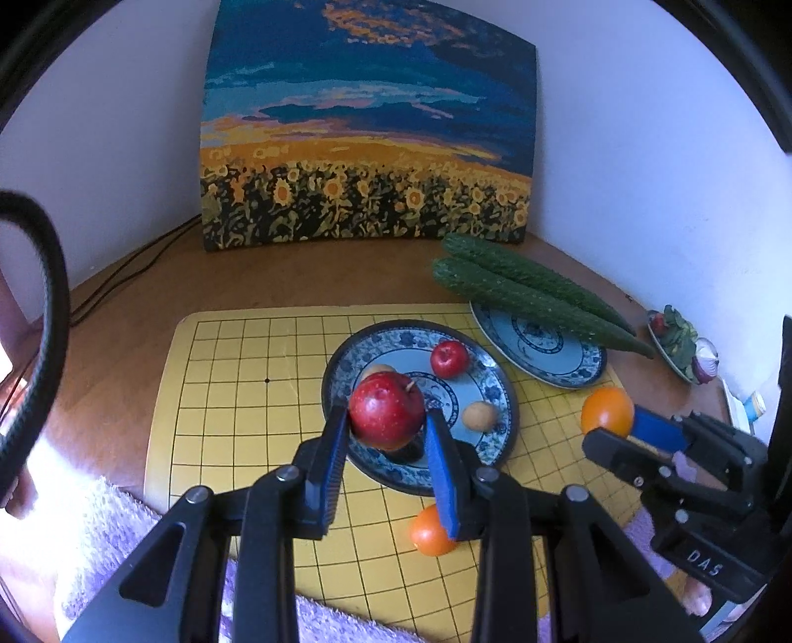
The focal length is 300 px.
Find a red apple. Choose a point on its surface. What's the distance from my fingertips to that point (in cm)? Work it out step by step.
Where the fingertips would meet: at (382, 416), depth ≈ 13.1 cm
Red apple: at (386, 405), depth ≈ 10.7 cm
Forward = object depth − fingertip depth = 10.7 − 13.1 = -2.4 cm
Right of the fingertips ≈ 0.1 cm
Down from the fingertips ≈ -1.0 cm
Distance = √(forward² + right² + down²) = √((-2.4)² + 0.1² + (-1.0)²) = 2.6 cm
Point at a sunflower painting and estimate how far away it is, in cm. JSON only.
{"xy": [350, 116], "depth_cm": 29.6}
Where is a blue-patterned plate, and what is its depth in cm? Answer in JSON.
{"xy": [557, 358], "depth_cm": 27.6}
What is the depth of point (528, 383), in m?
0.255
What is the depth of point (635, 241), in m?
0.387
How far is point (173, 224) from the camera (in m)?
0.329
